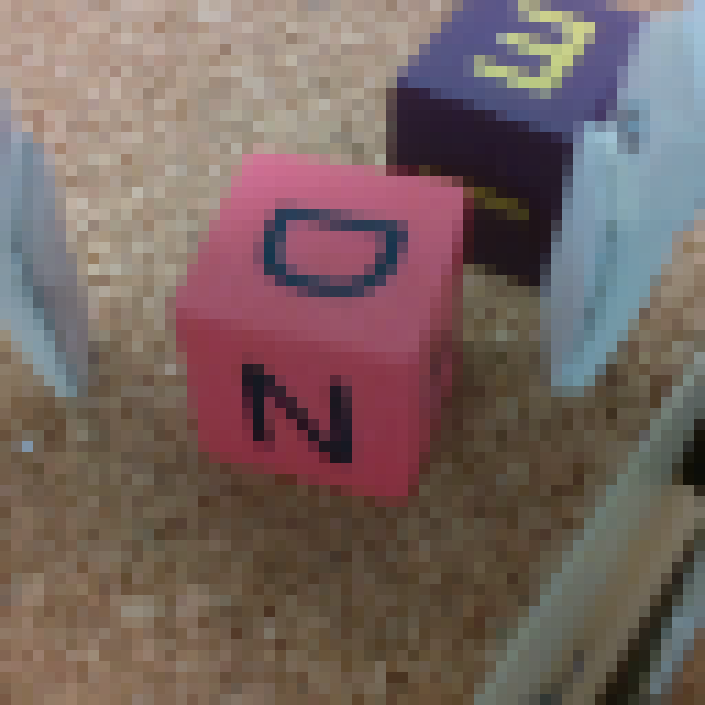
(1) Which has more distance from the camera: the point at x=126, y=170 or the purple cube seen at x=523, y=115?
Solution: The point at x=126, y=170.
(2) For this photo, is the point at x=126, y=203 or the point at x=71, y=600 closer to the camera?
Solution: The point at x=71, y=600.
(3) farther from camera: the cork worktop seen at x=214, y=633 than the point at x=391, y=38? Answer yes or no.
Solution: No.
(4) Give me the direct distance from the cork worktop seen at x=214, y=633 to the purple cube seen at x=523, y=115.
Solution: 0.091 meters.
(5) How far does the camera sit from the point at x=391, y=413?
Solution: 0.163 meters.
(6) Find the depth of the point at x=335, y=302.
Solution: 0.159 meters.
